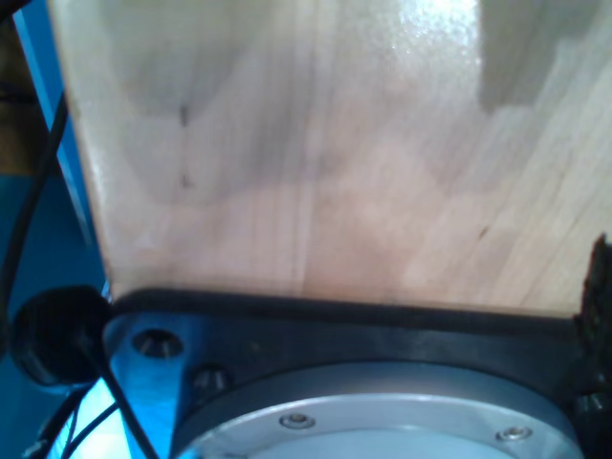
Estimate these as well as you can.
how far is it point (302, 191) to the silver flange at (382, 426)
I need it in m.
roughly 0.065 meters
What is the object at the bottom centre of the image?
A round silver metal flange
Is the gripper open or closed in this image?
It cannot be determined, as no gripper fingers are clearly visible in the image.
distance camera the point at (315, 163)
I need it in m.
0.105 meters.
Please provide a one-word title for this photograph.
Workstation
